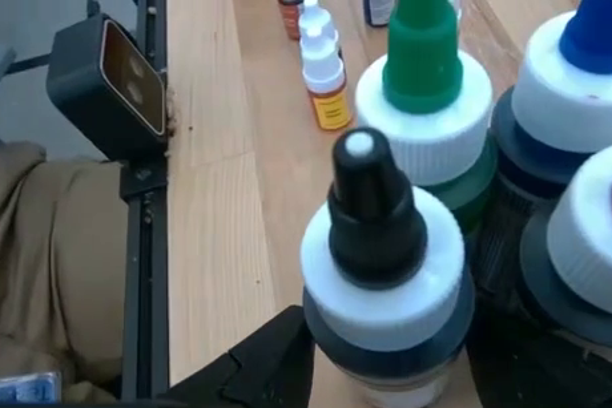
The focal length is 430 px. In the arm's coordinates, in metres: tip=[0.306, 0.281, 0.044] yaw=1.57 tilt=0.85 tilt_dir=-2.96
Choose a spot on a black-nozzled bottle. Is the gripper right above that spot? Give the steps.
Black-nozzled bottle: pixel (383, 271)
Spot straight below the gripper: (391, 315)
Offset right in the picture ≈ 0.004 m
Offset up in the picture ≈ -0.007 m (measured in the arm's xy plane; from this camera angle, the point appears above the landing spot)
Picture right, in the arm's axes = (cos(yaw), sin(yaw)) = (cos(1.57), sin(1.57)) = (0.001, 1.000)
Picture up, in the arm's axes = (-sin(yaw), cos(yaw)) = (-1.000, 0.001)
Move = offset right × picture right + offset up × picture up = 0.004 × (0.001, 1.000) + (-0.007) × (-1.000, 0.001) = (0.007, 0.004) m
Target = tip + move = (0.306, 0.281) + (0.007, 0.004) = (0.313, 0.285) m
Length of the move = √(0.007² + 0.004²) = 0.008 m
Lined up (within 0.02 m)? 0.008 < 0.02, so yes
